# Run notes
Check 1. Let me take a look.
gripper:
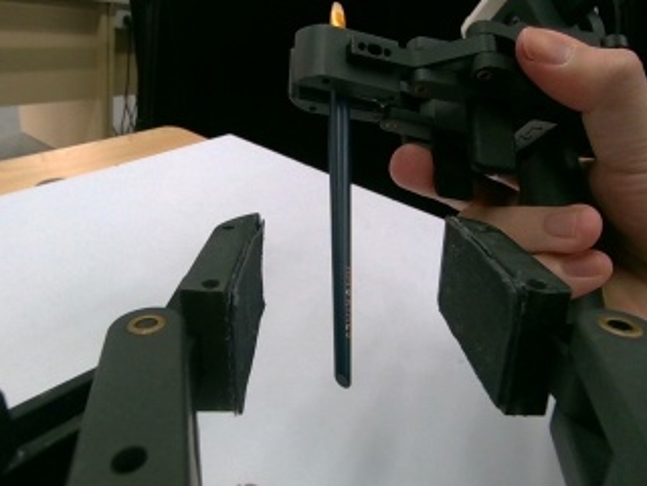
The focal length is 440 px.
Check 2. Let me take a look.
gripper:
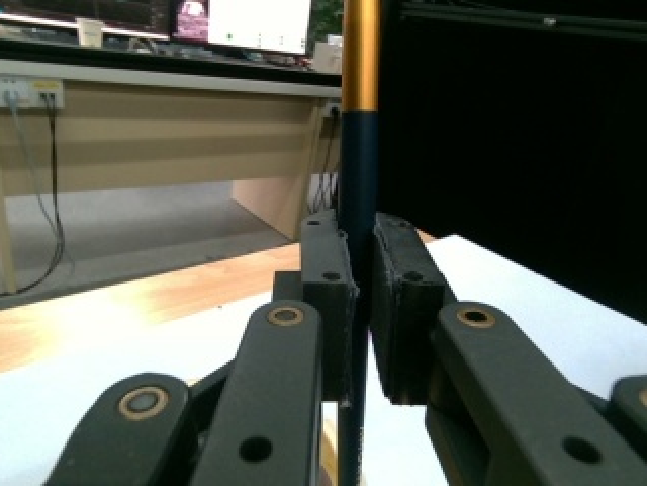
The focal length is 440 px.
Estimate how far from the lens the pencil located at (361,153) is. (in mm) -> 99
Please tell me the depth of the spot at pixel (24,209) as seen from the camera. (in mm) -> 1900
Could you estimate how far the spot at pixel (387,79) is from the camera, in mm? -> 1428
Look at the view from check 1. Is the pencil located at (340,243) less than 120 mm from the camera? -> No.
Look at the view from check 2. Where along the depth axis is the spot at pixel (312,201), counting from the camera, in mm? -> 1993
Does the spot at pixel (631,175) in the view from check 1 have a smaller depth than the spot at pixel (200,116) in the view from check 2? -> Yes.
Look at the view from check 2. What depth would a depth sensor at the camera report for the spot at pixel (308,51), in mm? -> 2058
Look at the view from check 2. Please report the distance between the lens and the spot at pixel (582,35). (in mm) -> 1035
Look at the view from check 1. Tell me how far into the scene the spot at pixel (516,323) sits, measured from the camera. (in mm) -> 75
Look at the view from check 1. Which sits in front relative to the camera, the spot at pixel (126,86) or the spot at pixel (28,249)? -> spot at pixel (28,249)
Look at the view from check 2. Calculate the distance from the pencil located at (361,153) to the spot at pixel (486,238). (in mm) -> 1271
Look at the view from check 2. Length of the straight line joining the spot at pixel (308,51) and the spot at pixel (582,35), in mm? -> 1297
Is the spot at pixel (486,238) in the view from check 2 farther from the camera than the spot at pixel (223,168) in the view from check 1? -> Yes.
